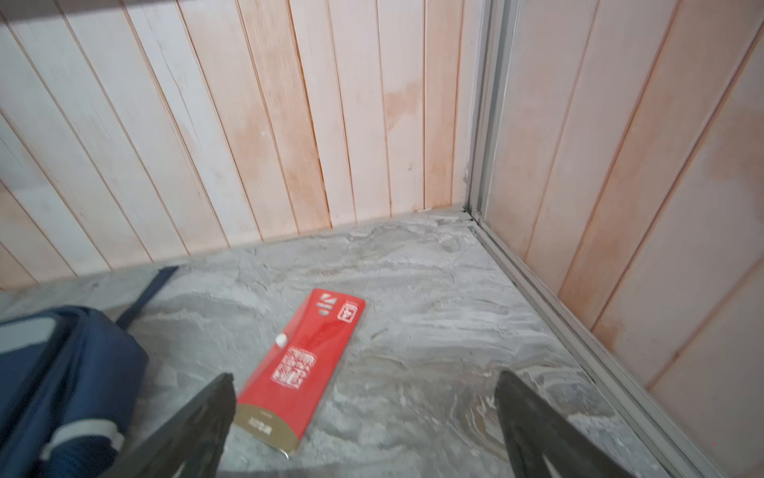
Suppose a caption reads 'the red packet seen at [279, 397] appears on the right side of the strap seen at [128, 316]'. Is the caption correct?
yes
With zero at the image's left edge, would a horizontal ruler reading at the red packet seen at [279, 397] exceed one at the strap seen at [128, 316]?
yes
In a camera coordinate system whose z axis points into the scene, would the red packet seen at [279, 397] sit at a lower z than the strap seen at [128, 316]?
yes
